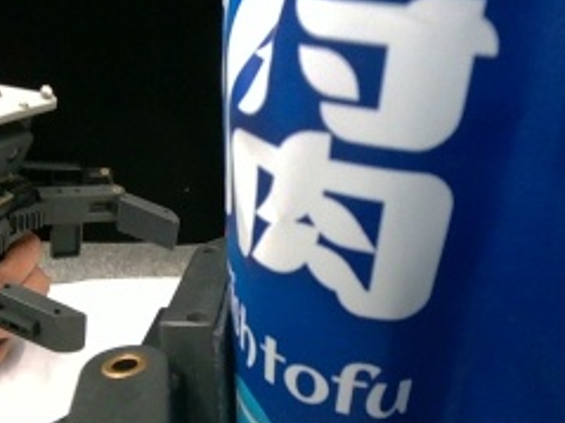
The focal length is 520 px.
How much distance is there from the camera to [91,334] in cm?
36.9

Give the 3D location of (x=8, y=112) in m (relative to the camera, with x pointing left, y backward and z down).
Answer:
(0.139, -0.268, -0.050)

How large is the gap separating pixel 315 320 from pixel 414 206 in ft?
0.061

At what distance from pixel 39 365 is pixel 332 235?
0.350 m

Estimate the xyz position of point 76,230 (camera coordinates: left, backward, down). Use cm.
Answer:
(12.6, -31.8, 1.2)

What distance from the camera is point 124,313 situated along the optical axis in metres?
0.389

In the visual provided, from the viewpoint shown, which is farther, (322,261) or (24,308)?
(24,308)

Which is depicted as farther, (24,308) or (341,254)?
(24,308)

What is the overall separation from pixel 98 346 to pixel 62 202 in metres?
0.116

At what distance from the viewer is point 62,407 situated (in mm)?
318

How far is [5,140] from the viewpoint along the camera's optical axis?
0.894ft

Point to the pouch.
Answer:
(459, 228)

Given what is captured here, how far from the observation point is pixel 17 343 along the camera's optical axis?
0.357m

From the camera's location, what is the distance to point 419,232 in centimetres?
5.3

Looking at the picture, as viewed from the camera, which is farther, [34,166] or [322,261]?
[34,166]

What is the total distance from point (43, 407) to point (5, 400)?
0.025 m

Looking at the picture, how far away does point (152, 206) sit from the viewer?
1.051 feet

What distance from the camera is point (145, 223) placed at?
12.46 inches
